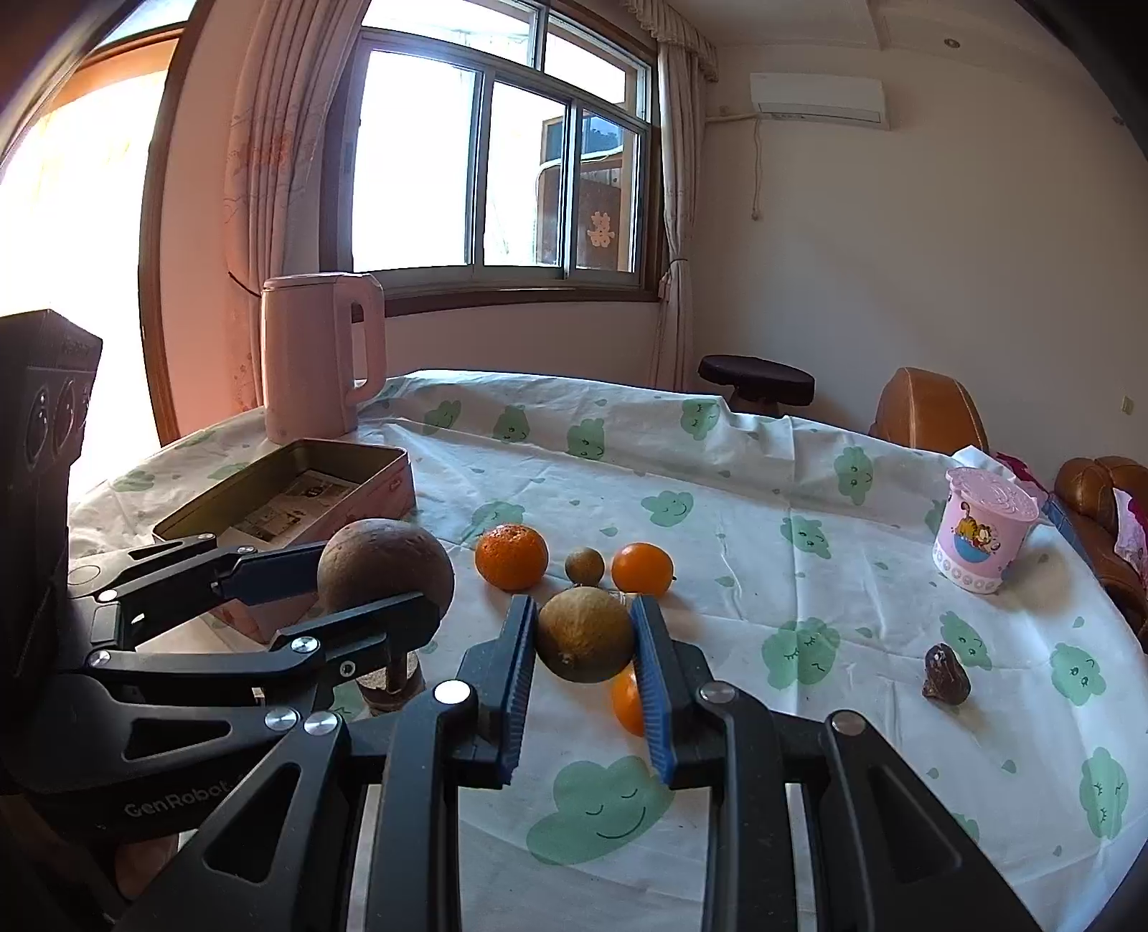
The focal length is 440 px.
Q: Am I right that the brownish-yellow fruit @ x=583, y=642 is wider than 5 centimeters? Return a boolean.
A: False
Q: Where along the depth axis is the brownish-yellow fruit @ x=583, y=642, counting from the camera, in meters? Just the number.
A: 0.102
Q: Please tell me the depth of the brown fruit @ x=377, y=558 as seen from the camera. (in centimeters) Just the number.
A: 12.8
